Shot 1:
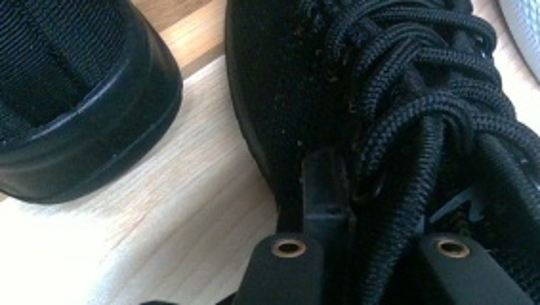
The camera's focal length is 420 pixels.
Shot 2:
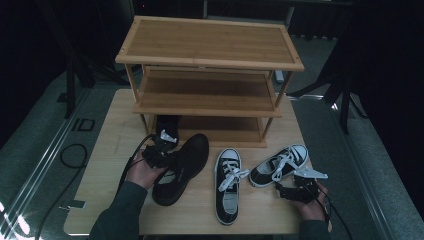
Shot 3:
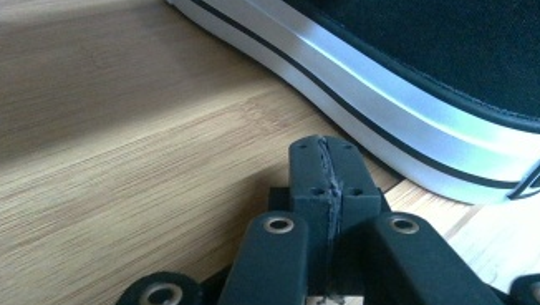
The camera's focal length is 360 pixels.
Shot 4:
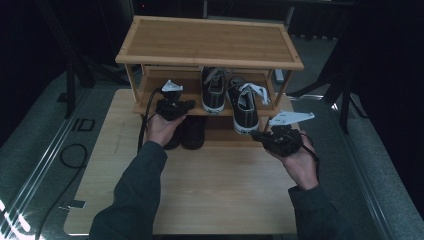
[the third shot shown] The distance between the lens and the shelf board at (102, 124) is 12.2 cm.
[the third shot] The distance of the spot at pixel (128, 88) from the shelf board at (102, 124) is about 2.0 cm.
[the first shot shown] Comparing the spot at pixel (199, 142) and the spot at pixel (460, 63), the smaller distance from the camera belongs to the spot at pixel (460, 63).
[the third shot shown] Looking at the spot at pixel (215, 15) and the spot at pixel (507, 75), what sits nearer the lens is the spot at pixel (507, 75).
